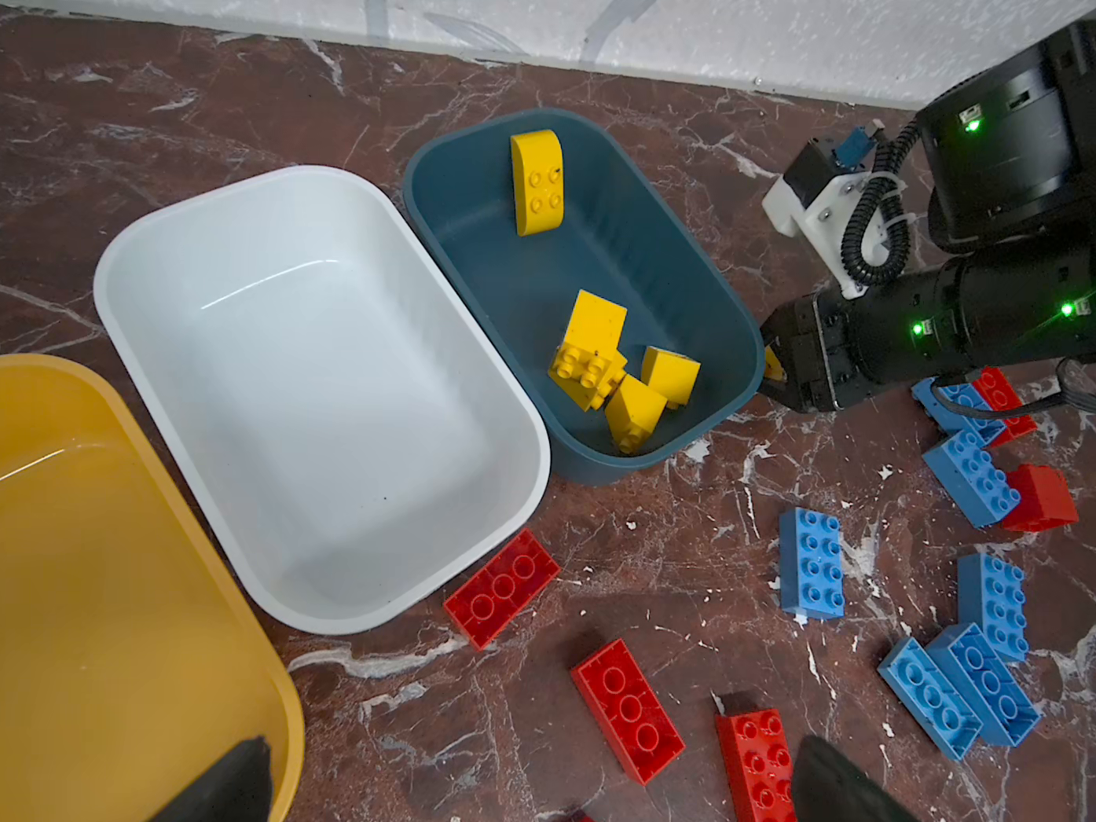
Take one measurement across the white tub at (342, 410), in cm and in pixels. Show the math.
Physical size ≈ 16.3 cm
Edges: (179, 465), (465, 309)
Apparent size = √((465 − 179)² + (465 − 309)²) = 326 px
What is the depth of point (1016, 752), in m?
0.35
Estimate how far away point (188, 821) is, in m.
0.07
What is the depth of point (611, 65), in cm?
53.9
